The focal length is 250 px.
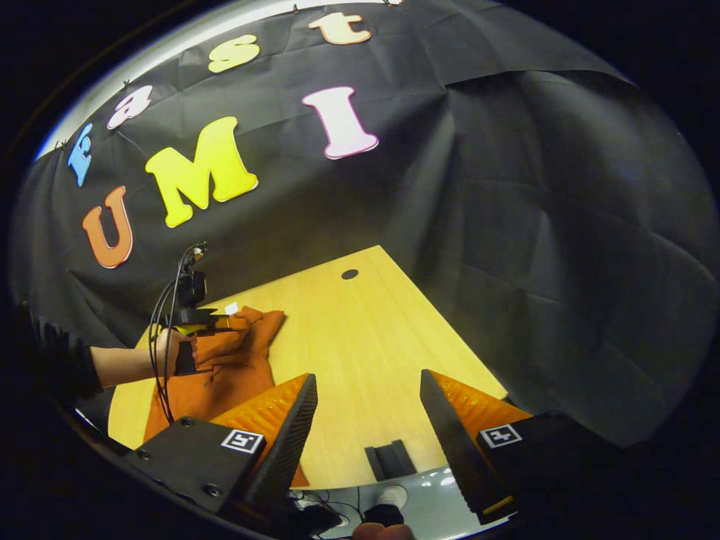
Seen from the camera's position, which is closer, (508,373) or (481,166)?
(481,166)

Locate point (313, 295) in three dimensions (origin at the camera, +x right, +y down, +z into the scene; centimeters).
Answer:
(-13.1, 8.3, 67.1)

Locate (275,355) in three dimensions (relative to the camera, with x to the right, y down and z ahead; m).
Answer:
(-0.189, 0.213, 0.483)

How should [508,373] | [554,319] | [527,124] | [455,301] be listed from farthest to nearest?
[455,301] → [508,373] → [554,319] → [527,124]

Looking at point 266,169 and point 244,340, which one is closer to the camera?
point 244,340

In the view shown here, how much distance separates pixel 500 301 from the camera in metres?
0.755

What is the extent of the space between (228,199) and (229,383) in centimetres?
58.0

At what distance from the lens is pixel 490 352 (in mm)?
846

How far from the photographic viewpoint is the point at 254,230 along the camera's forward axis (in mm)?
707

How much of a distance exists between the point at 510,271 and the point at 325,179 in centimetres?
68.2

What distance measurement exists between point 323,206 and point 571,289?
0.802 meters

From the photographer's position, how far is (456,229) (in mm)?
861

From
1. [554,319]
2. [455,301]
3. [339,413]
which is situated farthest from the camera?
[455,301]

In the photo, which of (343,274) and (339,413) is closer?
(339,413)

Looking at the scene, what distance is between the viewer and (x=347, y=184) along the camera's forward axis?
71.9 cm

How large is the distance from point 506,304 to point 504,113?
2.370 ft

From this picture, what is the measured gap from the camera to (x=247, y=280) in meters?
0.798

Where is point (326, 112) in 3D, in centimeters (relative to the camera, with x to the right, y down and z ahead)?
(-10.7, -56.0, 59.5)

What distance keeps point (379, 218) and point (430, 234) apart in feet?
0.711

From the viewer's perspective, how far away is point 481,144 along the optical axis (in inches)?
23.89

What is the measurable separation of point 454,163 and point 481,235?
0.310m

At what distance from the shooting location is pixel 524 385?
68.4 cm

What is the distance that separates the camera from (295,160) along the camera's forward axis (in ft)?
2.100
